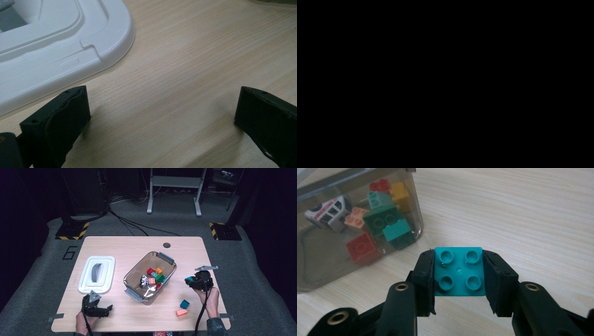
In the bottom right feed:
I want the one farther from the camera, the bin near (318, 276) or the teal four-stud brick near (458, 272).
the bin
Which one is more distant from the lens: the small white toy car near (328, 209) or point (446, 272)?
the small white toy car near (328, 209)
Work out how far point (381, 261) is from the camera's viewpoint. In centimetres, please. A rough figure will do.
around 21 cm
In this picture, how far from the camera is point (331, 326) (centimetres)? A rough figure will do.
around 5 cm
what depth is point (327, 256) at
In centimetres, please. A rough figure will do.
around 16 cm
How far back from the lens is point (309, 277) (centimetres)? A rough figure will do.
around 17 cm
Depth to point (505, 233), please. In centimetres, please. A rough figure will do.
around 21 cm
